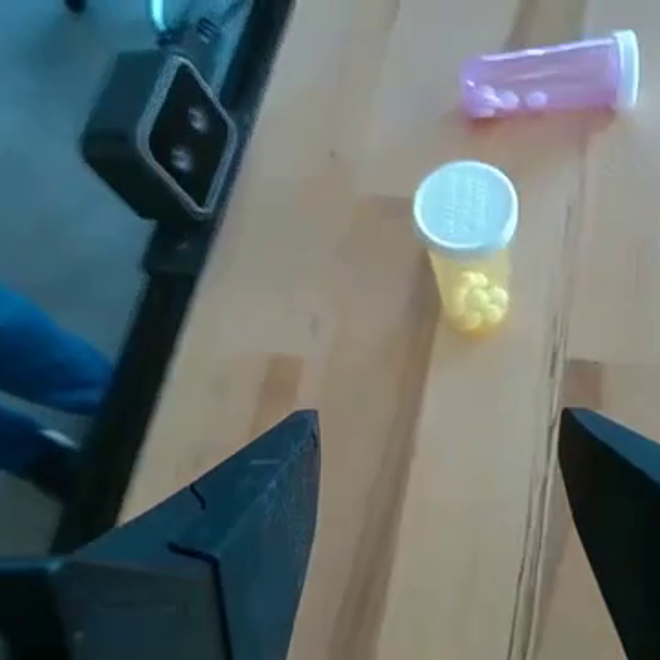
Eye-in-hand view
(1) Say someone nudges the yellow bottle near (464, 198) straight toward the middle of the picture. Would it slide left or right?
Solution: Left.
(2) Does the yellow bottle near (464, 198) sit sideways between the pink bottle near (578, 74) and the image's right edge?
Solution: No.
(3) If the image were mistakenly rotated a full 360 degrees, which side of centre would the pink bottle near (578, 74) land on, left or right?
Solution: Right.
